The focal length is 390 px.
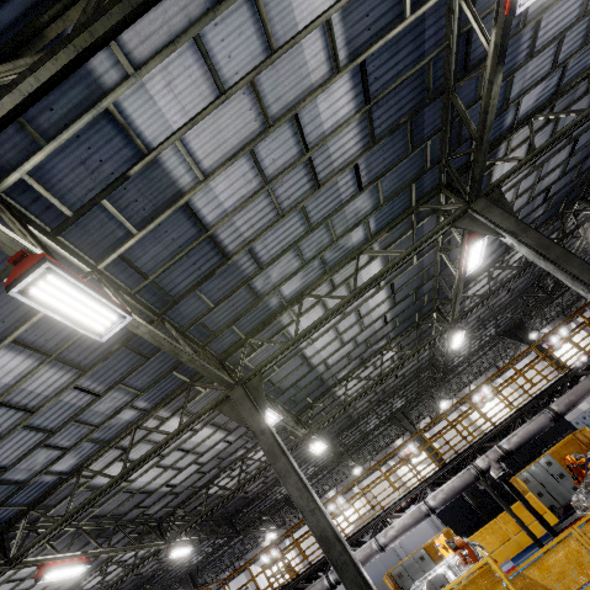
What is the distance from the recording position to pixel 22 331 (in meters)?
6.35

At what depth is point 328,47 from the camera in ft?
21.4

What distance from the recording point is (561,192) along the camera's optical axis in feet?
55.2

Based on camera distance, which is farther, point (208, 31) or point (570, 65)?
point (570, 65)

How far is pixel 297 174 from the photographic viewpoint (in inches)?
310

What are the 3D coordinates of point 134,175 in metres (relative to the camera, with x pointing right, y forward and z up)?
(-2.44, 5.91, 1.79)

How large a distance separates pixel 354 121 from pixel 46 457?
1034 cm

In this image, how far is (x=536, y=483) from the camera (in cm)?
2001

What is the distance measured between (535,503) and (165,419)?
17710 millimetres

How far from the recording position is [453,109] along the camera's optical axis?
9.08 m

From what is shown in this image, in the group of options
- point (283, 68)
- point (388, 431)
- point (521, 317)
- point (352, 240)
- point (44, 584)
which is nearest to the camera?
point (283, 68)

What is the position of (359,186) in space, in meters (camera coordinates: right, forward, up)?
(1.38, 9.13, 2.37)

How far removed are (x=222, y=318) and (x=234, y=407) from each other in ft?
7.44

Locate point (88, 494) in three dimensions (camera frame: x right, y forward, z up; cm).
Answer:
(-647, 1137, -625)

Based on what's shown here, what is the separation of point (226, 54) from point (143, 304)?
14.5 ft

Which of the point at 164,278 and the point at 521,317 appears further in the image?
the point at 521,317

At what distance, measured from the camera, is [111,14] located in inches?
142

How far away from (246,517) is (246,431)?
1336 centimetres

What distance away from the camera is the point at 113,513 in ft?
43.7

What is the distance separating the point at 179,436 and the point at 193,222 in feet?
18.7

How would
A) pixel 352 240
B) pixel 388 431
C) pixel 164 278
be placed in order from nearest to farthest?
pixel 164 278
pixel 352 240
pixel 388 431

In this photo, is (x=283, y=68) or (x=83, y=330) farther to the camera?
(x=283, y=68)

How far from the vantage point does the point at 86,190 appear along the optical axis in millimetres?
5608
